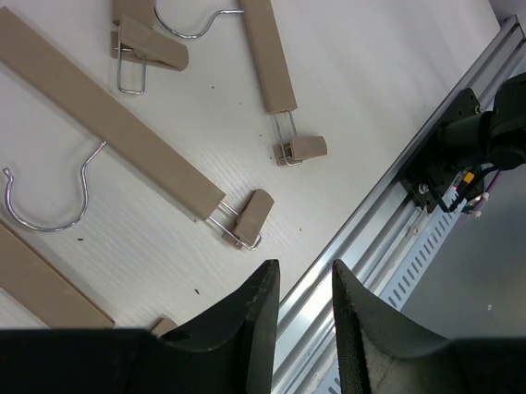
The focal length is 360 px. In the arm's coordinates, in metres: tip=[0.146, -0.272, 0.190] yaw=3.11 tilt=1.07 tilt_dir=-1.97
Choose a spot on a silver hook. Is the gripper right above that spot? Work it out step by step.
Silver hook: pixel (17, 217)
Where the gripper would land: (189, 261)
Offset right in the image ≈ -0.116 m
Offset up in the image ≈ 0.030 m
Image right, in the arm's axes = (cos(yaw), sin(yaw)) = (cos(3.11), sin(3.11)) = (-1.000, 0.032)
Image up, in the arm's axes = (-sin(yaw), cos(yaw)) = (-0.032, -1.000)
Move = offset right · image right + offset up · image up = -0.116 · (-1.000, 0.032) + 0.030 · (-0.032, -1.000) = (0.115, -0.034) m
New position = tip + move = (0.146, -0.272) + (0.115, -0.034) = (0.261, -0.306) m
Distance to move = √(0.115² + (-0.034)²) = 0.120 m
Lined up (within 0.02 m)? 0.120 ≥ 0.02, so no
